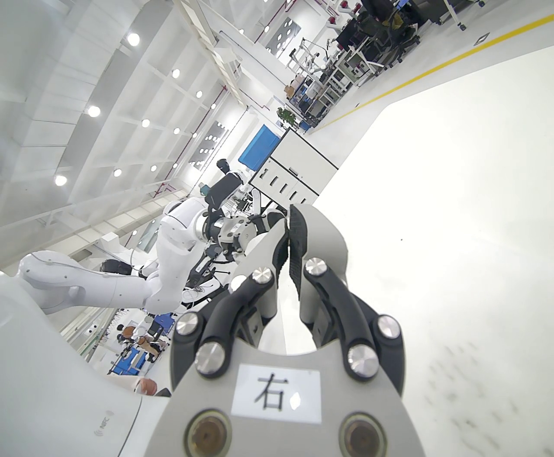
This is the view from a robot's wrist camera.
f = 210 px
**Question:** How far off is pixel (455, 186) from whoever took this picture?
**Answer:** Somewhere near 25.3 centimetres.

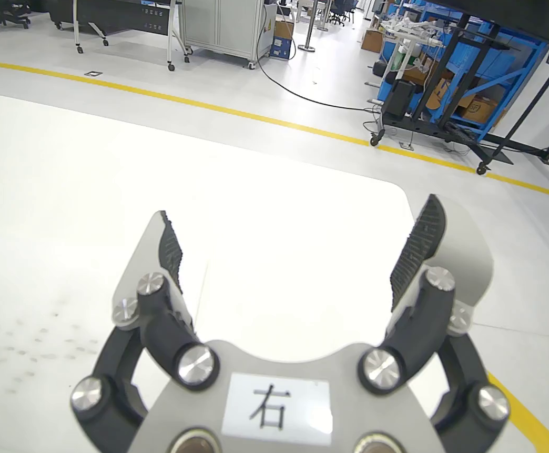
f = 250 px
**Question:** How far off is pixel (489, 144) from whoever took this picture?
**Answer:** Somewhere near 241.5 centimetres.

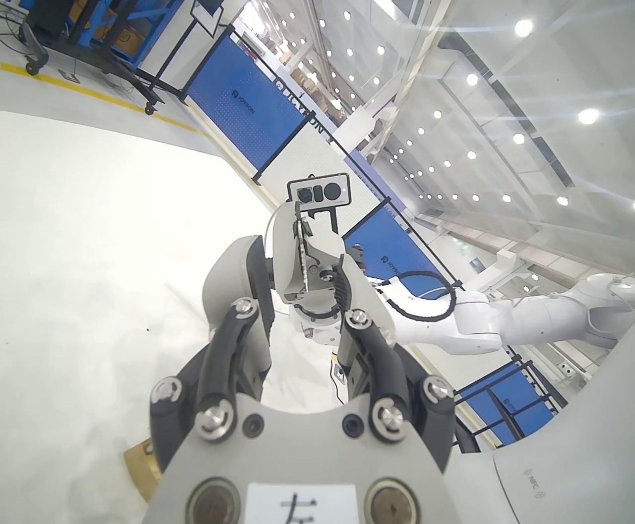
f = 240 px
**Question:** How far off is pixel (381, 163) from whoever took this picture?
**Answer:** Somewhere near 636.5 centimetres.

